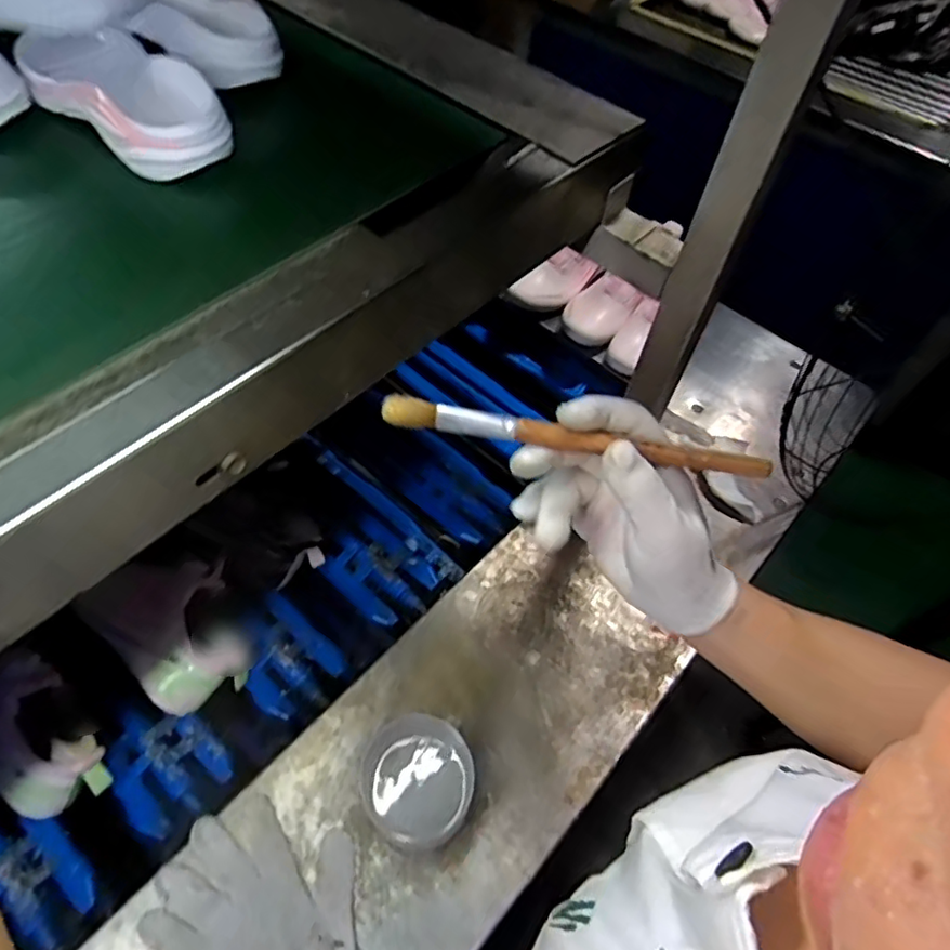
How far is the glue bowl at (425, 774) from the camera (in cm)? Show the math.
Edges: (417, 713), (417, 852)
Physical size parallel to the image plane ≈ 12.2 cm
Apparent size = 852 - 713 = 139 px
Focal length ≈ 650 px
Depth = focal length * physical size / apparent size = 650 * 12.2 / 139 = 57.1 cm
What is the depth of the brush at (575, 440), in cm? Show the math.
Edges: (381, 407), (772, 473)
Physical size parallel to the image plane ≈ 19.6 cm
Apparent size = sqrt((772 - 381)^2 + (473 - 407)^2) = 397 px
Depth = focal length * physical size / apparent size = 650 * 19.6 / 397 = 32.1 cm
